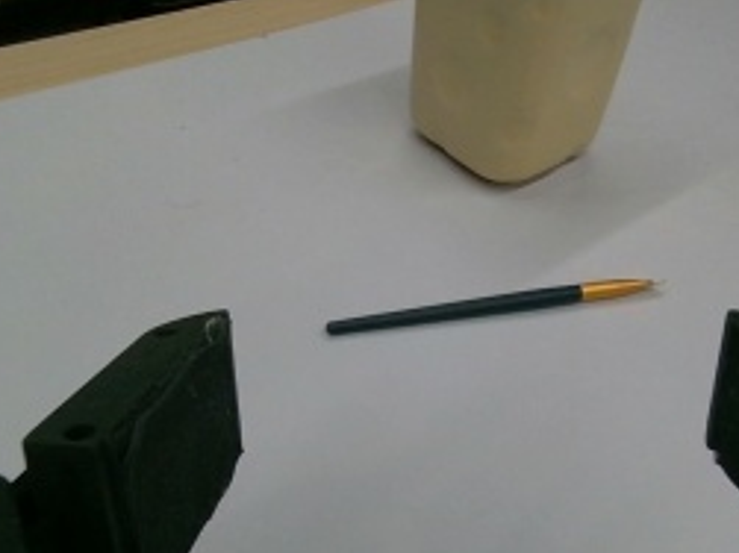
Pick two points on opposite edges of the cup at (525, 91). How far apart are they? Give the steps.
Physical size ≈ 9.9 cm
Endpoints: (410, 91), (610, 91)
Size in the image = 610 − 410 = 200 px
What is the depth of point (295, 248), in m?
0.280
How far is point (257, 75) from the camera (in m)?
0.372
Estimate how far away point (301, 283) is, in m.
0.267
